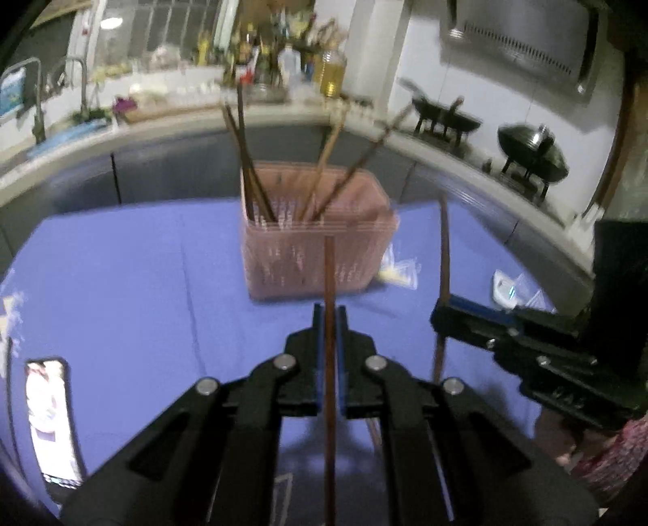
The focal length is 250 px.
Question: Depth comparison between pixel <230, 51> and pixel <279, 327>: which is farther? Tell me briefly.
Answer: Pixel <230, 51> is further.

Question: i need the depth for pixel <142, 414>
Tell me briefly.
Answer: Estimated at 5.4 in.

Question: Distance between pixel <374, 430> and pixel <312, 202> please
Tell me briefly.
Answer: 10.1 in or so.

